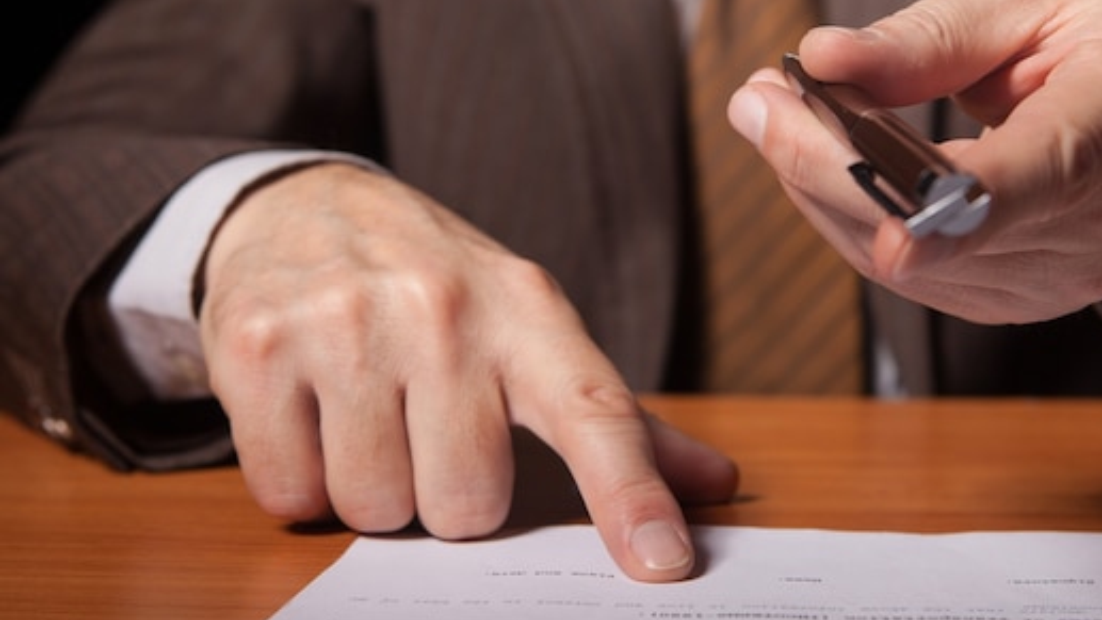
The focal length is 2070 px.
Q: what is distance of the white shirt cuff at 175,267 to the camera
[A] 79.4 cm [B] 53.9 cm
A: [A] 79.4 cm
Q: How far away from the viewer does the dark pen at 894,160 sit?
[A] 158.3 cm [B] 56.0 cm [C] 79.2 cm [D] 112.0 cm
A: [B] 56.0 cm
